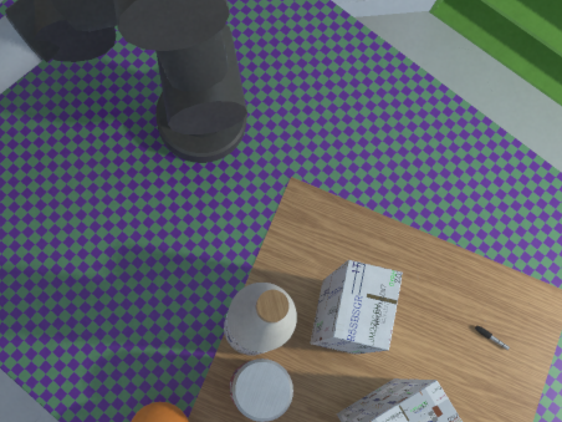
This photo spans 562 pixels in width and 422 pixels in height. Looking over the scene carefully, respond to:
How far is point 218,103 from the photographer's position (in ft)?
2.495

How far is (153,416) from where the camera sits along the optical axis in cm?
76.7

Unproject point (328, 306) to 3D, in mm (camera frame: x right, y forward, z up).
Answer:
(60, 798, -121)

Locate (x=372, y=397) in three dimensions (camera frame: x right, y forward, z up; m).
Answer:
(0.119, 0.830, -0.244)

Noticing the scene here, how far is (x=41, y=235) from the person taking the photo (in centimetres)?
87.4

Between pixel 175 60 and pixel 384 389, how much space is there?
49.7 cm

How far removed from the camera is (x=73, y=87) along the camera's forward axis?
3.067 ft

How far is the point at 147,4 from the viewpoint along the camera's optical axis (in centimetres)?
53.3

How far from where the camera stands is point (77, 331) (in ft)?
2.778

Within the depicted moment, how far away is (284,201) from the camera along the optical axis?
0.926 metres

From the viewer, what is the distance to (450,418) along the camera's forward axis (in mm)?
712

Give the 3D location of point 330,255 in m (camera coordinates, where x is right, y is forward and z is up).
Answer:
(0.070, 0.914, -0.065)

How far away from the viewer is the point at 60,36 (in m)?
0.752
